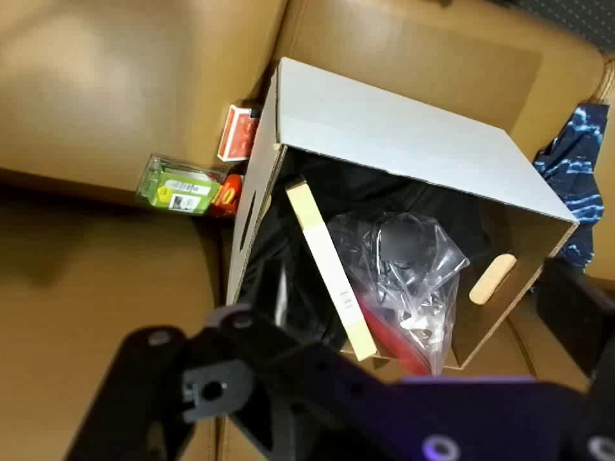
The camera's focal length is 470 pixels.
Prompt: Roughly how far is the red-white pack at (x=236, y=134) from the green pack at (x=184, y=188) in the actual scene? A rough figure will do. Don't use digits.
Response: twelve centimetres

Prompt: Looking at this photo, what's the depth of the red-white pack at (x=236, y=134)? A rough figure will do. Don't use digits.
Response: seventy-five centimetres

Prompt: What's the distance between the point at (x=210, y=45) and the point at (x=521, y=27)? A rough figure will do. Don't use digits.
Response: forty-nine centimetres

Prompt: Which one's further back, the point at (x=24, y=64) or the green pack at (x=184, y=188)?
Response: the green pack at (x=184, y=188)

Prompt: distance from camera to the point at (x=210, y=45)? A rough figure will do. Don't use digits.
Response: sixty-seven centimetres

Prompt: what depth is the point at (x=68, y=101) at
A rough figure will do. Don't use digits.
Response: sixty-seven centimetres

Prompt: Tell me the distance from the viewpoint to the point at (x=90, y=340). A rough figure will do. Don't use digits.
Response: sixty-two centimetres

